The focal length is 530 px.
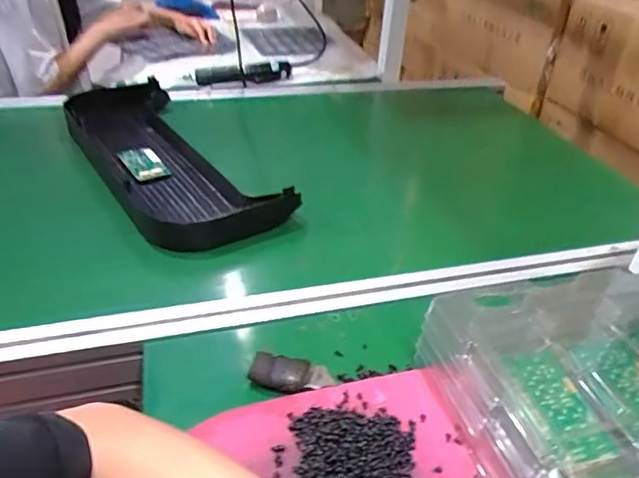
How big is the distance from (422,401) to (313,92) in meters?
0.860

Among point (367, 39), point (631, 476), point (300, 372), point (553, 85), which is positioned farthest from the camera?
point (367, 39)

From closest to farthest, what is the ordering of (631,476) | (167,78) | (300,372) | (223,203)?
(631,476)
(300,372)
(223,203)
(167,78)

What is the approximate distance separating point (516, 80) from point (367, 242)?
692mm

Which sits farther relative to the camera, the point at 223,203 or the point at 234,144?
the point at 234,144

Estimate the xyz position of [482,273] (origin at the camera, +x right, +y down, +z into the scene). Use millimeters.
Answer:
(192, 41, 623)

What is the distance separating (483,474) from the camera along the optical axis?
40.1 centimetres

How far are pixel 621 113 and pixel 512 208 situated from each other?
33.4 centimetres

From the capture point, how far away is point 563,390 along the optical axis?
16.11 inches

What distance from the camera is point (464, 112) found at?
1.200 m

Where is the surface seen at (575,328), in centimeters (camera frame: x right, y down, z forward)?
(22.8, 8.0, 47.2)

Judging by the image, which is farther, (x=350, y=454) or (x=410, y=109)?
(x=410, y=109)

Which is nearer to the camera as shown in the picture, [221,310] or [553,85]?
[221,310]

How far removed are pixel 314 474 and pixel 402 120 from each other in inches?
37.83

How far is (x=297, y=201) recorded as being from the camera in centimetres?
68.5

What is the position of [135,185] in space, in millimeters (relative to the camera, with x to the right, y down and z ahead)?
(-263, -77, 756)

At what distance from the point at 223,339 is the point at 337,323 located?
0.114 meters

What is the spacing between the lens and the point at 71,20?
147.1 centimetres

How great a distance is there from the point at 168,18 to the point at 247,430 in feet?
4.194

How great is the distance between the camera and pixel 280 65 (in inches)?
42.36

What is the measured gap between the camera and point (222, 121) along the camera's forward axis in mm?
1110

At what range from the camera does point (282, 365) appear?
47.2 cm

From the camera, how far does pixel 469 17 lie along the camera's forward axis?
154.3 centimetres
